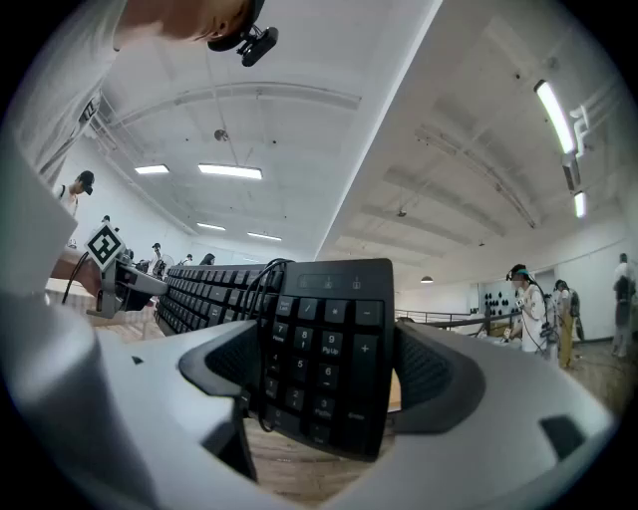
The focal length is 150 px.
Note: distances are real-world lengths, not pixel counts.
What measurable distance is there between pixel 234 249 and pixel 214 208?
1.807 meters

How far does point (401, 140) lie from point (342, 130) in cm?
173.4

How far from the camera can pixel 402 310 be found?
23.126 feet

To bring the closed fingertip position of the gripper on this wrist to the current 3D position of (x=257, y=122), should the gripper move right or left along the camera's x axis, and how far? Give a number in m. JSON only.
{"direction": "left", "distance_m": 1.095}

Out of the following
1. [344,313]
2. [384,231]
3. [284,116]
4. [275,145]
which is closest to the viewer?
[344,313]

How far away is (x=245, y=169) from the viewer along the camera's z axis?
1.959 metres

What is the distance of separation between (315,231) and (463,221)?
15.863ft

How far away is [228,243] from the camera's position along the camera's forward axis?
5628 millimetres

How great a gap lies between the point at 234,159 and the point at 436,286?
8461 mm

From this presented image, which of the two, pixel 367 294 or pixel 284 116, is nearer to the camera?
pixel 367 294

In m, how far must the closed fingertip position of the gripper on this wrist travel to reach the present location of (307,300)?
0.017

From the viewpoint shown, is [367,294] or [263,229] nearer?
[367,294]

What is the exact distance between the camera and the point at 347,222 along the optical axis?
1.860 m

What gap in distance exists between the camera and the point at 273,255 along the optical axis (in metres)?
5.988

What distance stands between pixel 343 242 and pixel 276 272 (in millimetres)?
5816

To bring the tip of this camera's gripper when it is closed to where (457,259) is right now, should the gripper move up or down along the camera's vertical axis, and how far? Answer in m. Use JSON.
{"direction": "down", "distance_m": 0.292}

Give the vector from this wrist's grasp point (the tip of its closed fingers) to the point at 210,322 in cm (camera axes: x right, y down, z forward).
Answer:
(-11.0, 2.1, 1.8)

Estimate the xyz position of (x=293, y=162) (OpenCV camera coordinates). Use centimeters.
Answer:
(-63.0, -179.6, 277.2)

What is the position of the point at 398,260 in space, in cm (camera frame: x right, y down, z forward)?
(335.8, 44.0, 643.2)

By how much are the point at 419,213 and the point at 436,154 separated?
1.978m

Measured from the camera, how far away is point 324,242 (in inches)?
104.04

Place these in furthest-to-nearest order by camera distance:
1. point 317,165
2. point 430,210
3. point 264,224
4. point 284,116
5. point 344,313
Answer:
point 264,224 > point 430,210 > point 317,165 > point 284,116 > point 344,313

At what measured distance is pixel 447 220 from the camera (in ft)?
11.561

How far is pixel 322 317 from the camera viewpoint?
0.336 ft

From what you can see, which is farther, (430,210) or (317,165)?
(430,210)

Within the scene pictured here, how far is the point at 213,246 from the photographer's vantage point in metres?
5.423

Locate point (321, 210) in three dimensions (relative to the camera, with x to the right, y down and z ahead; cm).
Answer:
(-8.8, -118.7, 433.3)
